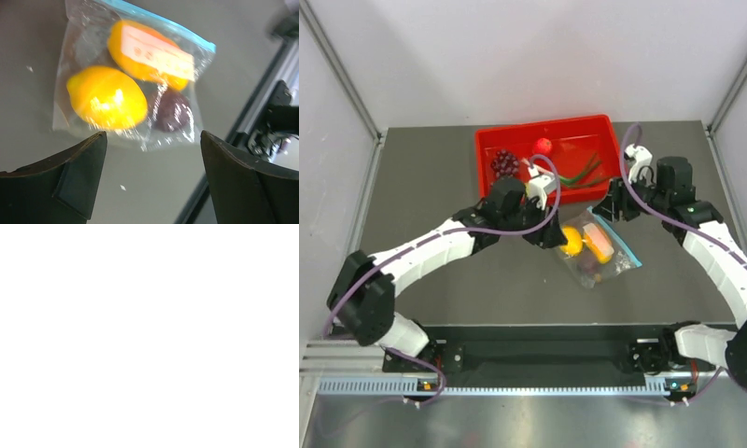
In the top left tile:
Input: Determine the physical width of the yellow lemon @ 106,98. A rough figure will do.
Output: 68 mm
